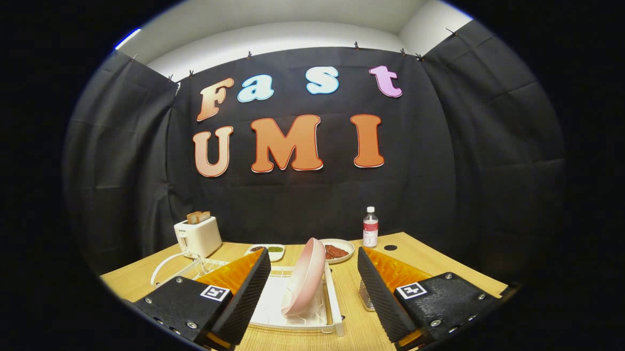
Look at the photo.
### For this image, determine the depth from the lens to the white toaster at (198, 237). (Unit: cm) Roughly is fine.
It's 51 centimeters away.

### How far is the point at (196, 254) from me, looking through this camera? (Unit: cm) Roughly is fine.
Maybe 49 centimeters.

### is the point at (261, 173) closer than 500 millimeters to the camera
nope

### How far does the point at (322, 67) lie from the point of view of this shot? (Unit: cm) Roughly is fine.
Roughly 83 centimeters from the viewpoint.

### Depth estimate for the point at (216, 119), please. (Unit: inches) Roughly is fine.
Estimated at 33 inches.

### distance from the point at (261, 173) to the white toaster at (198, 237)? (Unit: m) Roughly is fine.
Estimated: 0.45 meters.

